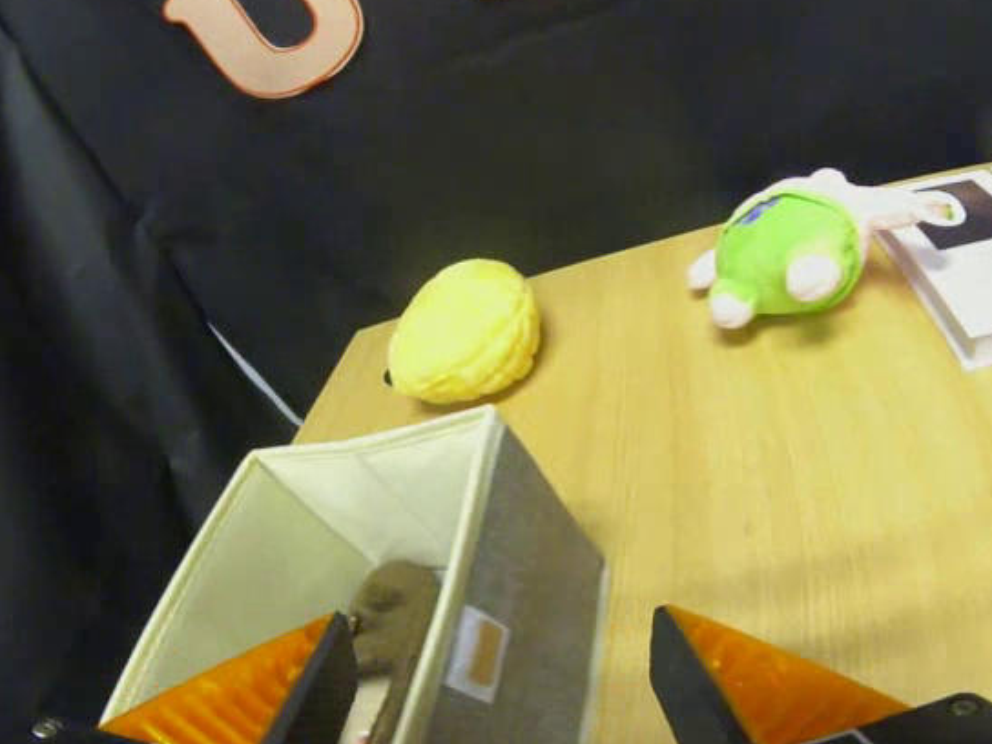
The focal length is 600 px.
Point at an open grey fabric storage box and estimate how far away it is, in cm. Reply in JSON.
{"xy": [507, 646], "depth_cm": 22.1}
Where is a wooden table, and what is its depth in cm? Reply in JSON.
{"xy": [826, 462], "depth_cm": 34.7}
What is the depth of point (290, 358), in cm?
106.8
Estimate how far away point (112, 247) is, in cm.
81.9
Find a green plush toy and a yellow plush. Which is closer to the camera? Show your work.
Green plush toy: at (792, 252), depth ~ 39.7 cm
Yellow plush: at (465, 330), depth ~ 53.9 cm
Compare the depths: 39.7 < 53.9
Closer to the camera: green plush toy
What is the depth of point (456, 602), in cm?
19.4
